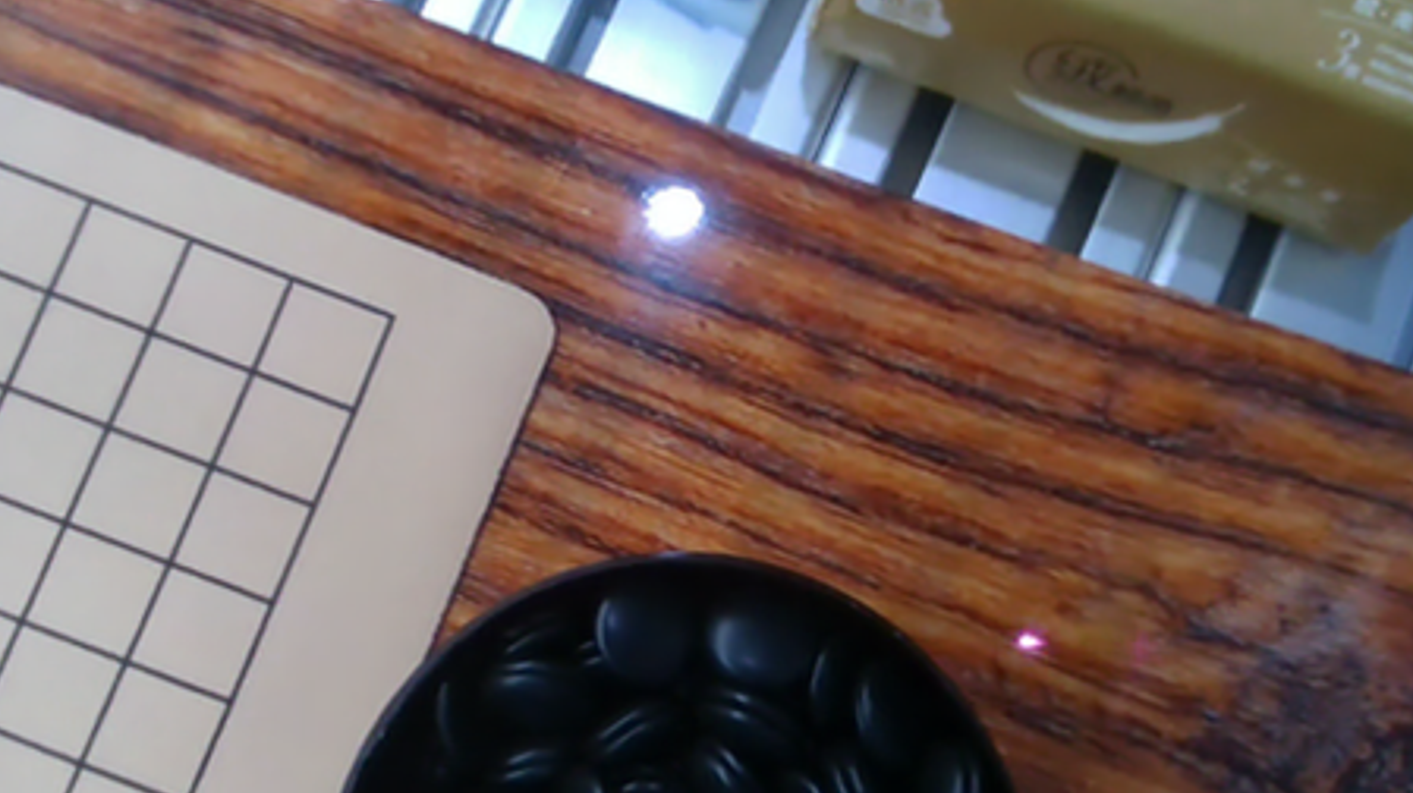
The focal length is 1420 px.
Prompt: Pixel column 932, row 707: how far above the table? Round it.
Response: Approx. 5 centimeters.

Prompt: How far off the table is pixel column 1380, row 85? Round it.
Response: Approx. 5 centimeters.

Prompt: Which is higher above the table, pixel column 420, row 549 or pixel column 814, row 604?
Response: Pixel column 814, row 604.

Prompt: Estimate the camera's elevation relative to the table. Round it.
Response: Approx. 30 centimeters.

